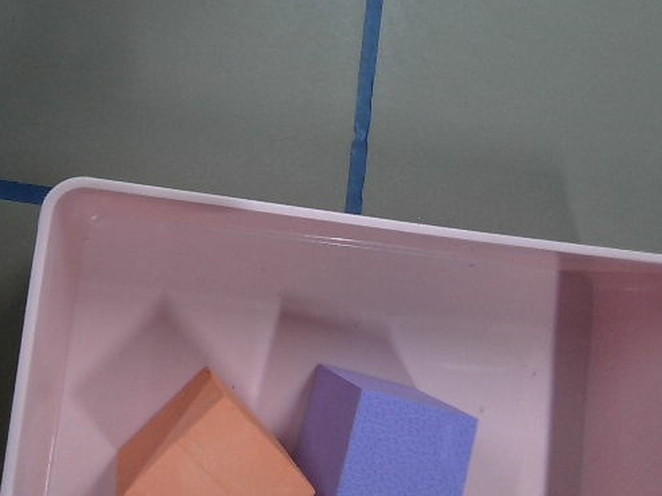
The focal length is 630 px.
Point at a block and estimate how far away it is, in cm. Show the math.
Location: (374, 438)
Opposite edges: (303, 425), (467, 466)
Size in pixels = sqrt((467 - 303)^2 + (466 - 425)^2) = 169 px
Actual size: about 8.4 cm
Distance from the camera = focal length * actual size / size in pixels = 630 * 8.4 / 169 = 31.3 cm
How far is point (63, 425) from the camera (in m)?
0.319
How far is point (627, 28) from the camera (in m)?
0.406
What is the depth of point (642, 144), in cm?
40.0
